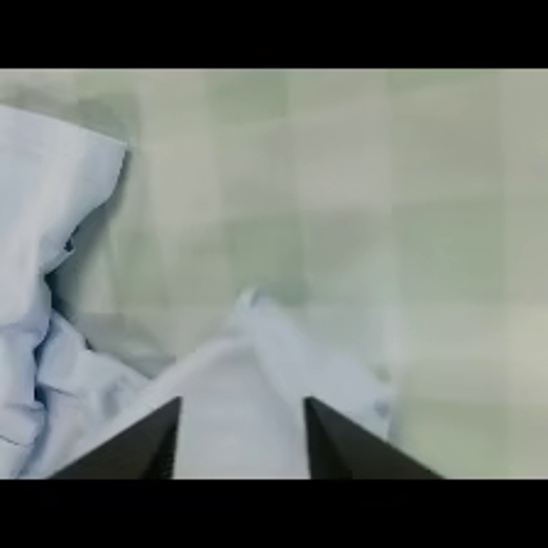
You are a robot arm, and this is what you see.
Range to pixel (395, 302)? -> ~23.1 cm
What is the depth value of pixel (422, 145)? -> ~21.2 cm
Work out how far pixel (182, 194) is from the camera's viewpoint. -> ~27.3 cm
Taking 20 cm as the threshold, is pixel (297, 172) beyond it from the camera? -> Yes
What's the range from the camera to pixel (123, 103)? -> ~28.0 cm
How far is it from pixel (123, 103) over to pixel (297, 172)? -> ~10.1 cm
